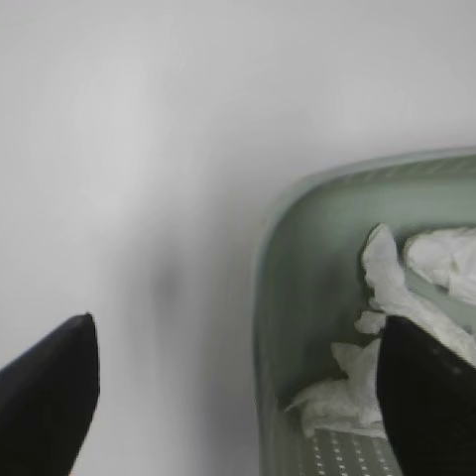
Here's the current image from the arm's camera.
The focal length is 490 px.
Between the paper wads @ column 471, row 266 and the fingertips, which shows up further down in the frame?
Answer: The fingertips are further down in the frame.
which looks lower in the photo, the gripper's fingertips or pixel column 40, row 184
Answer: The gripper's fingertips are lower in the photo.
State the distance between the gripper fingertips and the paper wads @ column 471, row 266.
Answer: The gap is 15.7 centimetres.
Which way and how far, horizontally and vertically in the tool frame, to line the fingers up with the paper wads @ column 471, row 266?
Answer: It's 11.0 centimetres to the right and 2.6 centimetres down.
